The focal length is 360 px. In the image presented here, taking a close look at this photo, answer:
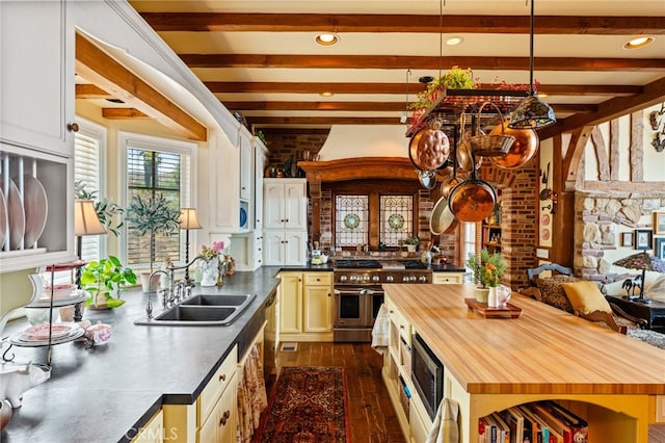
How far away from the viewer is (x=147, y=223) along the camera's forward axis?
111 inches

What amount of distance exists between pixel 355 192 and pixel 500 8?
344 centimetres

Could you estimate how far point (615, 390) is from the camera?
136 cm

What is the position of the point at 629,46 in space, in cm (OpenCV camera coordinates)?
(232, -137, 278)

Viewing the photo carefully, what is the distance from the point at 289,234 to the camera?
191 inches

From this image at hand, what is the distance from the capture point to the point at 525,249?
5195mm

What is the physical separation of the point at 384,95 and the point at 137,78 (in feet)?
8.39

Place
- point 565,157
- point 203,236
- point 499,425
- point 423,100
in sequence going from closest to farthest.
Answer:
point 499,425 → point 423,100 → point 203,236 → point 565,157

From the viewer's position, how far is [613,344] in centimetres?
179

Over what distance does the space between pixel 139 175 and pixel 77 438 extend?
2755 millimetres

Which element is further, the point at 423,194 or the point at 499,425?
the point at 423,194

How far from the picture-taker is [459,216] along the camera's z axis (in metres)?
2.08

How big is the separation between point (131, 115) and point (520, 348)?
3.35m

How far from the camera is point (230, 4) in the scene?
2225 millimetres

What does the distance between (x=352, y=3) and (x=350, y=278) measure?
3.14m

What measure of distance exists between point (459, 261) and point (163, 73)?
5051 millimetres

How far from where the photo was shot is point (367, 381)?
3459mm

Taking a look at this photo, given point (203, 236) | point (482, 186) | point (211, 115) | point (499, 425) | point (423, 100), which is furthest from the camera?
point (203, 236)

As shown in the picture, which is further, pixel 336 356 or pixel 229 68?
pixel 336 356

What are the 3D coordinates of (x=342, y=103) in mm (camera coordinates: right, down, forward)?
(117, -1401, 4223)

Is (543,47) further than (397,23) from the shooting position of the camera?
Yes

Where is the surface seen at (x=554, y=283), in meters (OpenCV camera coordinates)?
(2.60, 0.72, 4.16)

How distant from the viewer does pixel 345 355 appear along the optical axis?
4.15 meters
